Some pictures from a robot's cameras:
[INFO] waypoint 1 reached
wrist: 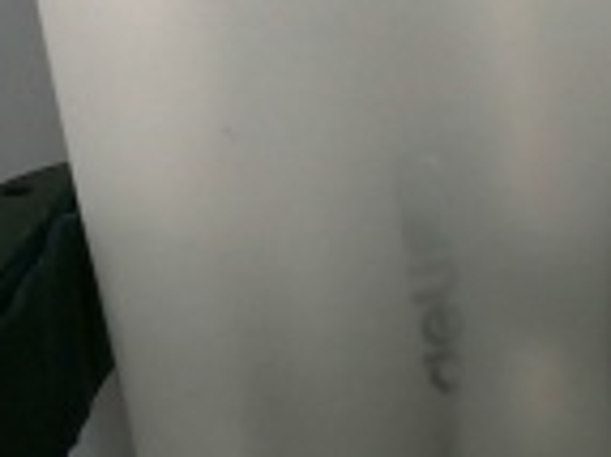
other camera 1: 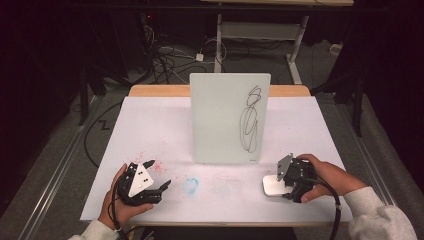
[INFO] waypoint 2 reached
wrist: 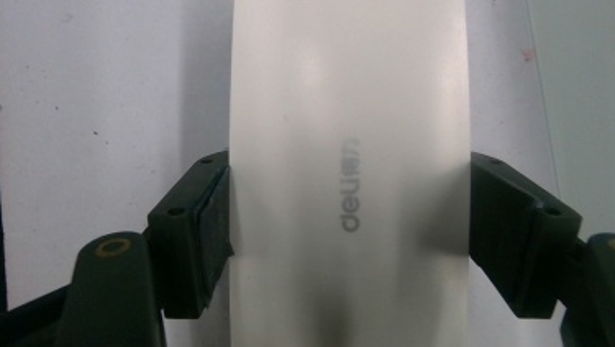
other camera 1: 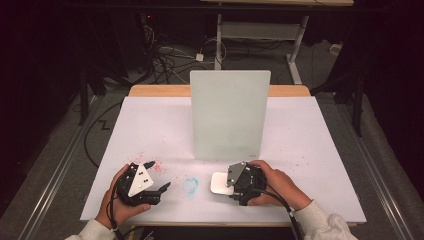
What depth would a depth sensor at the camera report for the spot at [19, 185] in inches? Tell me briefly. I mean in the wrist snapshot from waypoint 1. The camera is 3.6 inches from the spot at [19, 185].
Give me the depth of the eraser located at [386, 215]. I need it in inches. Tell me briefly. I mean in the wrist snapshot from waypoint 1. Depth: 3.4 inches.
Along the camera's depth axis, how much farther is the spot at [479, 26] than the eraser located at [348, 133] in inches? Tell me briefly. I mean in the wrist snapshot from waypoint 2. That's about 2.6 inches.
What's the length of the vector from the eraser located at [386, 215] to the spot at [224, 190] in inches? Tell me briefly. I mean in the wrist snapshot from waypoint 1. I'd say 0.6 inches.
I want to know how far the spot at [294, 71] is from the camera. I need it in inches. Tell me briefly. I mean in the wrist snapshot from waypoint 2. Around 3.3 inches.
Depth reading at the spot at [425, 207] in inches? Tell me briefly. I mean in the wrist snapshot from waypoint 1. The camera is 3.4 inches from the spot at [425, 207].
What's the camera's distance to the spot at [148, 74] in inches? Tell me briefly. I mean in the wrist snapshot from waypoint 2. About 4.7 inches from the camera.
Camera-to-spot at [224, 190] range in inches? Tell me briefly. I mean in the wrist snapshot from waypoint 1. Roughly 3.4 inches.
